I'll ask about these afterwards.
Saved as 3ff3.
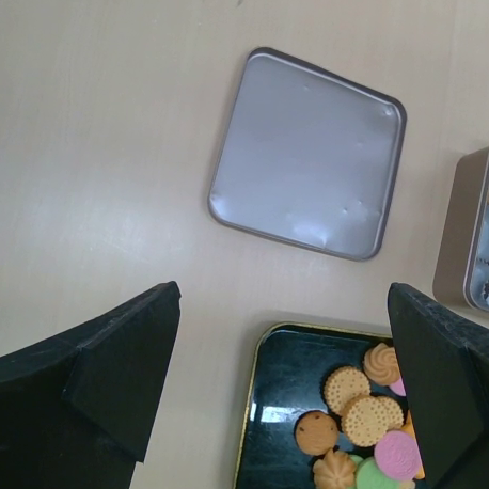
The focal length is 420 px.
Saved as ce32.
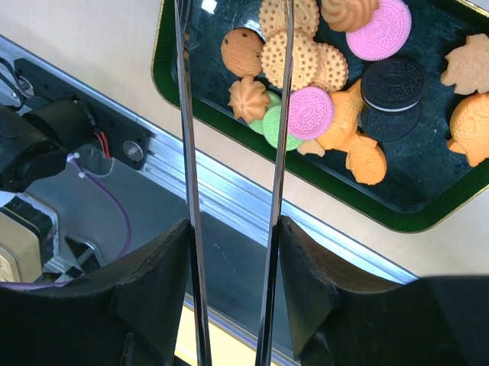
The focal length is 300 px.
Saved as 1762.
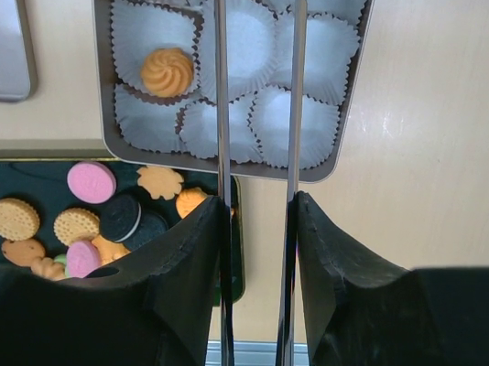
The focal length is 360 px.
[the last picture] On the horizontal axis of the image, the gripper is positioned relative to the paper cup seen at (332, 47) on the left.
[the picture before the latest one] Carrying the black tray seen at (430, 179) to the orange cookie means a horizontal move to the left in the frame.
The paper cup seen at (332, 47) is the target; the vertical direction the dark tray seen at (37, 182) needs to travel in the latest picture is up.
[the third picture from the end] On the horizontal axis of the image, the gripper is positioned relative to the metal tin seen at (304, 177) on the left.
